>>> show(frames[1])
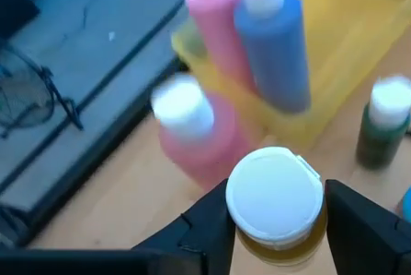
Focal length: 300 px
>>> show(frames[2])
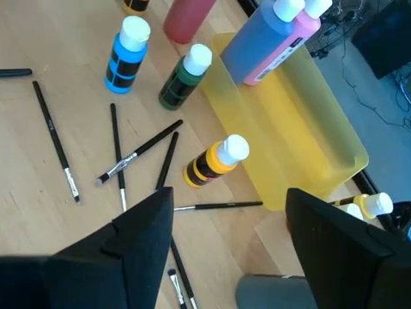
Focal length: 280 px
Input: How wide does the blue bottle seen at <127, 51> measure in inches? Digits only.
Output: 1.3
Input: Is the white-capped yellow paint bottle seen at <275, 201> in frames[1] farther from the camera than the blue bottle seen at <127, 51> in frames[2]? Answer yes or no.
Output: No
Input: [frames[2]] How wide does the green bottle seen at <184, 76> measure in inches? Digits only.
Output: 1.3
